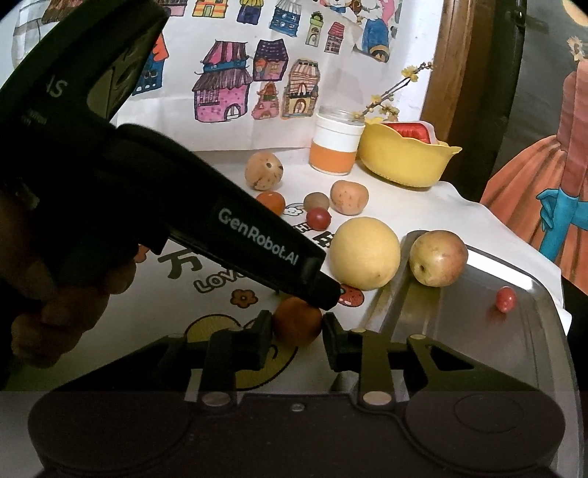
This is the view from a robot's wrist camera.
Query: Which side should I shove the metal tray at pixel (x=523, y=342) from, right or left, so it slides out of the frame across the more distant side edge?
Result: Right
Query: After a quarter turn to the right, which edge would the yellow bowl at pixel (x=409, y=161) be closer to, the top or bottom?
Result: Bottom
